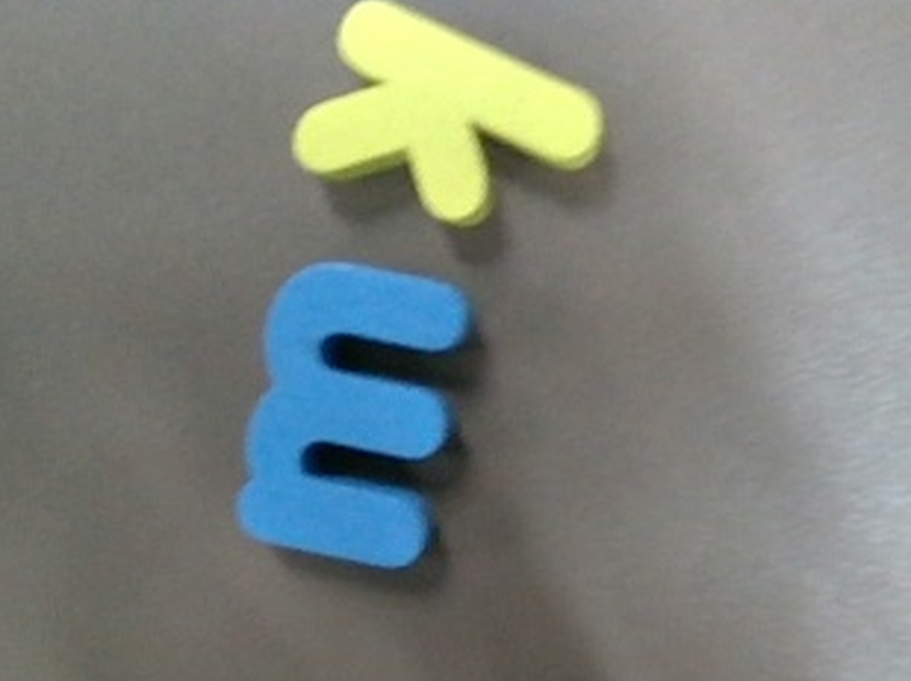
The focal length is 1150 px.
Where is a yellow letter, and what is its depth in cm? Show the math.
Location: (449, 107)
Edges: (421, 201), (487, 46)
Size in the image = sqrt((487 - 421)^2 + (201 - 46)^2) = 168 px
Actual size ≈ 2.0 cm
Depth = focal length * actual size / size in the image = 1150 * 2.0 / 168 = 13.7 cm
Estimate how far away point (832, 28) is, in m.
0.143
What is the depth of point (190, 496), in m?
0.151
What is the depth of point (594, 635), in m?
0.151
